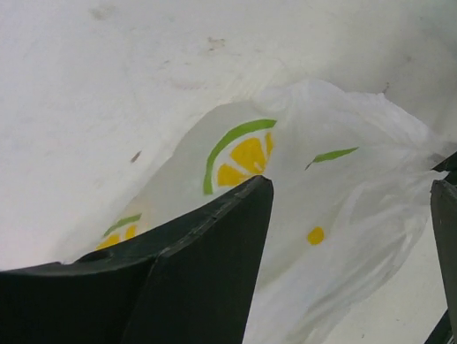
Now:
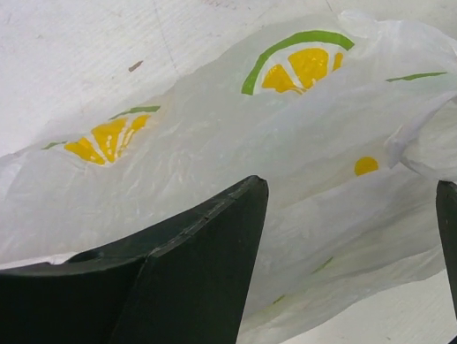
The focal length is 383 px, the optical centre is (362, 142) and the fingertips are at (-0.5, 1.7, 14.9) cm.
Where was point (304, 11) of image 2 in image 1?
[264, 77]
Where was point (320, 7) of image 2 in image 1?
[277, 69]
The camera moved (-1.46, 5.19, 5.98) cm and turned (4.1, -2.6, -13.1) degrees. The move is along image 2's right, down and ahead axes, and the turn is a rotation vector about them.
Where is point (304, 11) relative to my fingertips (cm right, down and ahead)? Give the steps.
Match in image 1: (264, 77)
Lens distortion: small
Without the rotation = (264, 77) rotated by (-4.1, 2.6, 13.1) degrees = (297, 87)
Parallax in y = 87 - 11 = 76 px
Pixels from centre = 87 - 142 = -55 px
Depth = (focal length × move down - pixels from centre × move ahead) / parallax = (383 × 5.19 - (-55) × 5.98) / 76 = (1987.77 - (-328.9)) / 76 = 2316.67 / 76 = 30.5 cm
Right of the camera = (x - centre x) × depth / focal length = (304 - 362) × 30.5 / 383 = -4.6 cm
Down from the camera = (y - centre y) × depth / focal length = (11 - 142) × 30.5 / 383 = -10.4 cm
From the fingertips = (right, down, depth) - fingertips = (-4.6, -10.4, 30.5) - (-0.5, 1.7, 14.9) = (-4.1, -12.1, 15.6) cm
Between the fingers? no
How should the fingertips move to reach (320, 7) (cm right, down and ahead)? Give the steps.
Match in image 1: (277, 69)
Lens distortion: small
Without the rotation = (277, 69) rotated by (-4.1, 2.6, 13.1) degrees = (311, 82)
Parallax in y = 82 - 7 = 75 px
Pixels from centre = 82 - 142 = -60 px
Depth = (focal length × move down - pixels from centre × move ahead) / parallax = (383 × 5.19 - (-60) × 5.98) / 75 = (1987.77 - (-358.8)) / 75 = 2346.57 / 75 = 31.3 cm
Right of the camera = (x - centre x) × depth / focal length = (320 - 362) × 31.3 / 383 = -3.4 cm
Down from the camera = (y - centre y) × depth / focal length = (7 - 142) × 31.3 / 383 = -11.0 cm
From the fingertips = (right, down, depth) - fingertips = (-3.4, -11.0, 31.3) - (-0.5, 1.7, 14.9) = (-2.9, -12.7, 16.4) cm
Between the fingers? no
